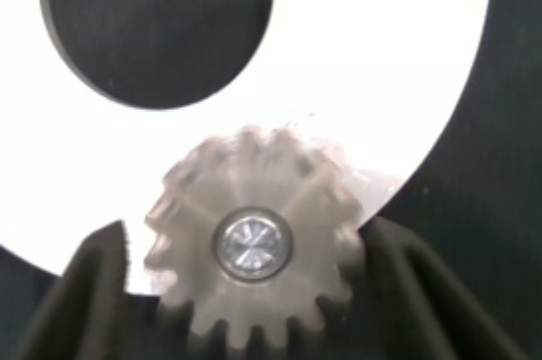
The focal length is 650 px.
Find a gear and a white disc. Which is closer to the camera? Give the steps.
Gear: at (254, 213), depth ~ 11.1 cm
White disc: at (46, 160), depth ~ 14.9 cm
Comparison: 11.1 < 14.9
Closer to the camera: gear
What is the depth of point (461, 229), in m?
0.15
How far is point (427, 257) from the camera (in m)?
0.11
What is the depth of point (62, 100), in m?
0.14
